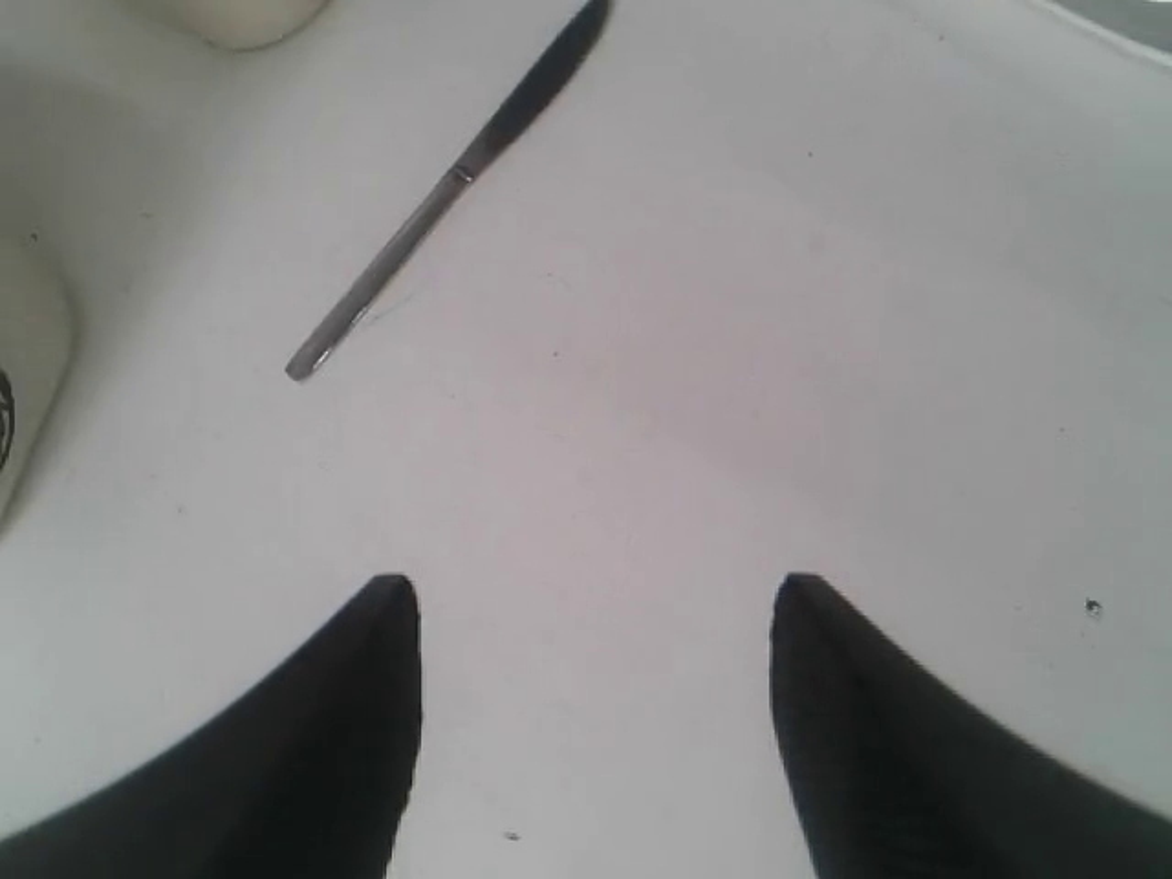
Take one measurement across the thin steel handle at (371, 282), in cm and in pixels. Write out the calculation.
Physical size: about 11.4 cm
Edges: (294, 377), (465, 170)
Size in the image = sqrt((465 - 294)^2 + (377 - 170)^2) = 268 px
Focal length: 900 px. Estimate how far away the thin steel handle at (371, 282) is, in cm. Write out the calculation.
Distance = focal length * physical size / size in the image = 900 * 11.4 / 268 = 38.3 cm
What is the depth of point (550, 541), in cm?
34.1
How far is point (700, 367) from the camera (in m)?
0.35
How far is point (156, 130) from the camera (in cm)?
43.3
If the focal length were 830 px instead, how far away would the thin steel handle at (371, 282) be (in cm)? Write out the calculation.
Distance = focal length * physical size / size in the image = 830 * 11.4 / 268 = 35.3 cm
